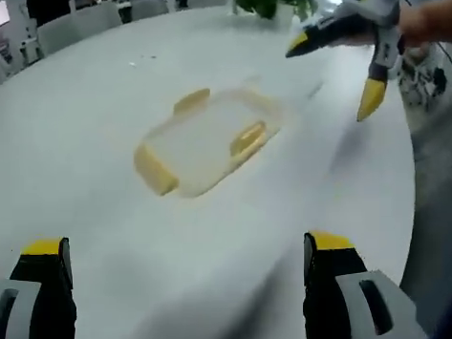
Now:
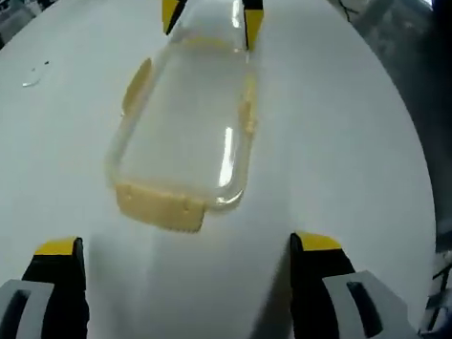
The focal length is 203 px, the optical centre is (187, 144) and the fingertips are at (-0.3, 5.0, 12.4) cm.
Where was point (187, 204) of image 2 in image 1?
[165, 173]
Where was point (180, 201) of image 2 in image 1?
[162, 169]
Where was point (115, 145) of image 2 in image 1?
[154, 130]
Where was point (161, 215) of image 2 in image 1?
[149, 173]
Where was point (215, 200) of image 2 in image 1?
[186, 184]
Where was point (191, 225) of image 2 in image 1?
[160, 189]
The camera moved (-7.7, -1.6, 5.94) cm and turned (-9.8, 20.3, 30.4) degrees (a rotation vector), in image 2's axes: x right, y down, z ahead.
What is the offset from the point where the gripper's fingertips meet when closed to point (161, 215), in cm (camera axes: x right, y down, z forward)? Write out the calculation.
In image 1: (149, 173)
Lens distortion: small
With the camera's turn undone = (149, 173) rotated by (9.8, -20.3, -30.4) degrees = (85, 178)
Shift in x = 85 - 161 = -76 px
Pixels from centre = 85 - 187 = -102 px
Depth = (focal length * move right - pixels from centre * move ahead) / shift = (203 * (-7.7) - (-102) * 5.94) / (-76) = (-1563.1 - (-605.88)) / (-76) = -957.22 / (-76) = 12.6 cm
Right of the camera ≈ -1.6 cm
Down from the camera ≈ 4.6 cm
Offset = (right, down, depth) - fingertips = (-1.6, 4.6, 12.6) - (-0.3, 5.0, 12.4) = (-1.3, -0.4, 0.2) cm
Between the fingers? yes
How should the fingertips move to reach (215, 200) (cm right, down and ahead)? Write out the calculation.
In image 1: (186, 184)
Lens distortion: small
With the camera's turn undone = (186, 184) rotated by (9.8, -20.3, -30.4) degrees = (127, 165)
Shift in x = 127 - 215 = -88 px
Pixels from centre = 127 - 187 = -60 px
Depth = (focal length * move right - pixels from centre * move ahead) / shift = (203 * (-7.7) - (-60) * 5.94) / (-88) = (-1563.1 - (-356.4)) / (-88) = -1206.7 / (-88) = 13.7 cm
Right of the camera ≈ 2.0 cm
Down from the camera ≈ 3.9 cm
Offset = (right, down, depth) - fingertips = (2.0, 3.9, 13.7) - (-0.3, 5.0, 12.4) = (2.3, -1.1, 1.3) cm
Between the fingers? maybe
